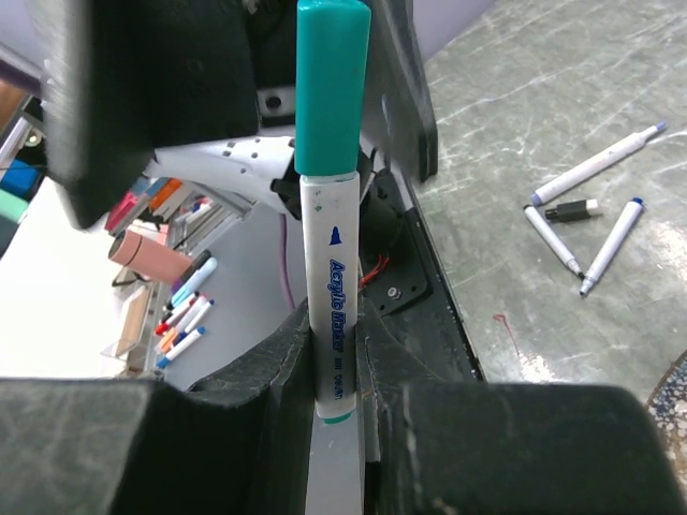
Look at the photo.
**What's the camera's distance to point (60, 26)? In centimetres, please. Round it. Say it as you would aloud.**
nine centimetres

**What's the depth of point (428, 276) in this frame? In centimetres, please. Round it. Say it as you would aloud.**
forty-two centimetres

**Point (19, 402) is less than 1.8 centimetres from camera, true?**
no

